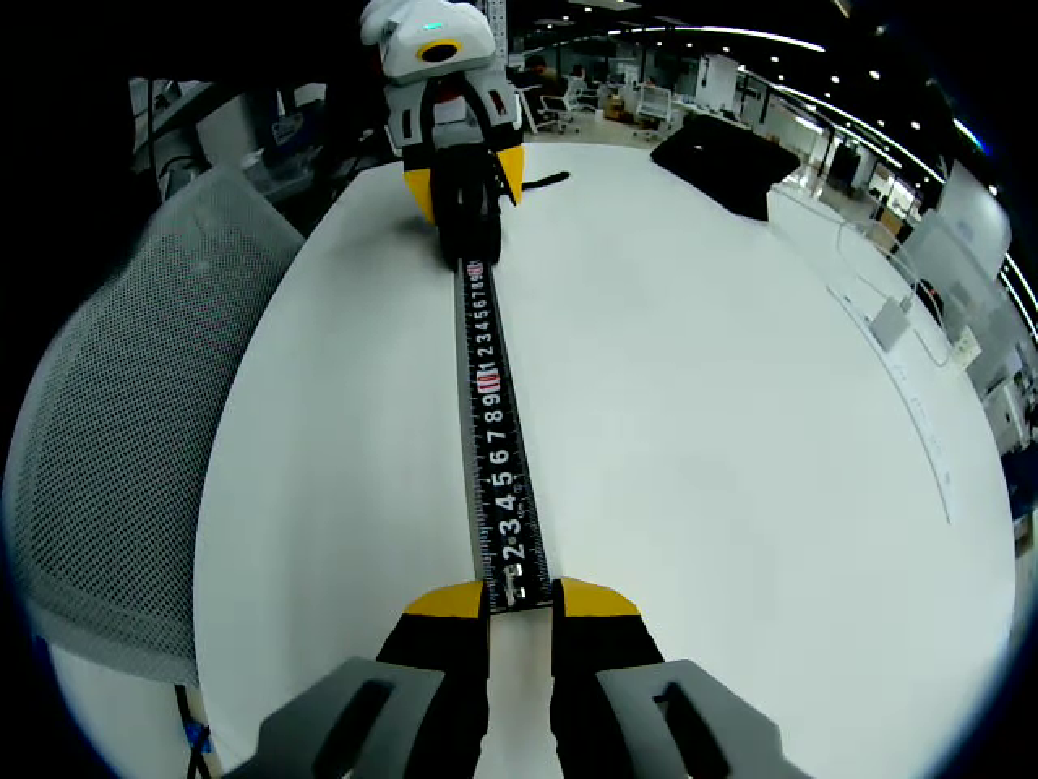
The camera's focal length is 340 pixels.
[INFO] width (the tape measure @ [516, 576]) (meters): 0.025
